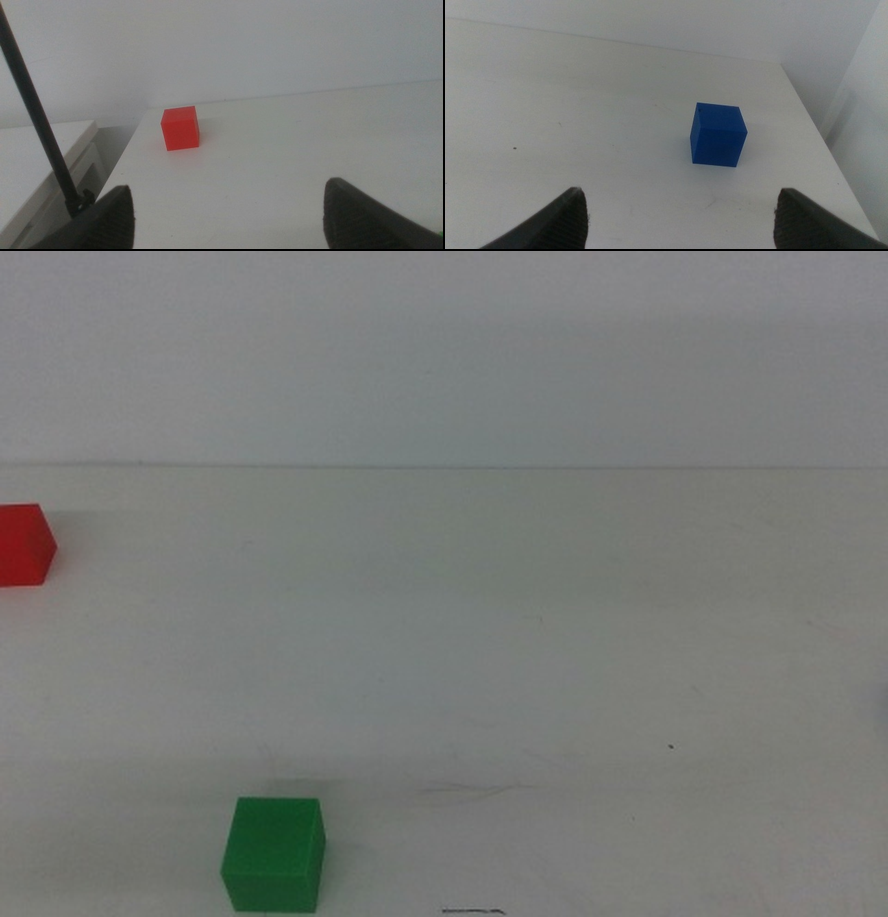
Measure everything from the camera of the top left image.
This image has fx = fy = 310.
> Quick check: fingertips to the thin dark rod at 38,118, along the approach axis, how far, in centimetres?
31.4 cm from the fingertips.
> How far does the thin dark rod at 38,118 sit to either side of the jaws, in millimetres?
I'd say 259 mm to the left.
